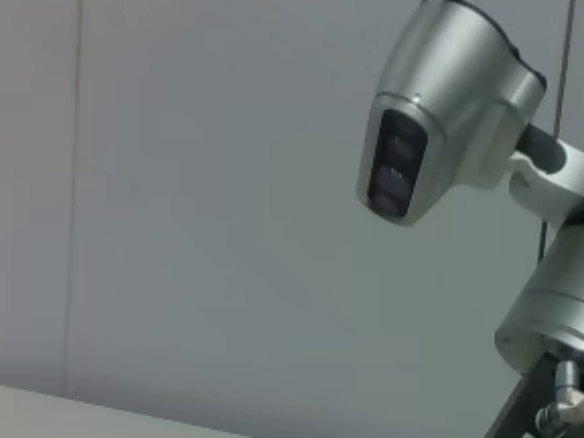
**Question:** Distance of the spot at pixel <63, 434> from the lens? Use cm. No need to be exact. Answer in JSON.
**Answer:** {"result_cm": 92}

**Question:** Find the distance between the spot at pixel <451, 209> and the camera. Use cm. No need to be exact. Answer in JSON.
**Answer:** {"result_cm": 90}

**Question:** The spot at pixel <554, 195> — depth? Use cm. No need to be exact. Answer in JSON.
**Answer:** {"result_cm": 49}

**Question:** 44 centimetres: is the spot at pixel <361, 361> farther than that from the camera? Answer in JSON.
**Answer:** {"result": true}

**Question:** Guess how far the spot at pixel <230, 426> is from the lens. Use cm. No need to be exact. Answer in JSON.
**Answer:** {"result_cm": 98}

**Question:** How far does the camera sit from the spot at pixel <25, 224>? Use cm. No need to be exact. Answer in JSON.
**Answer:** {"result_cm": 103}

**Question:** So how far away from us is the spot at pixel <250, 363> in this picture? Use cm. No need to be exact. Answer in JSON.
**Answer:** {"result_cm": 97}

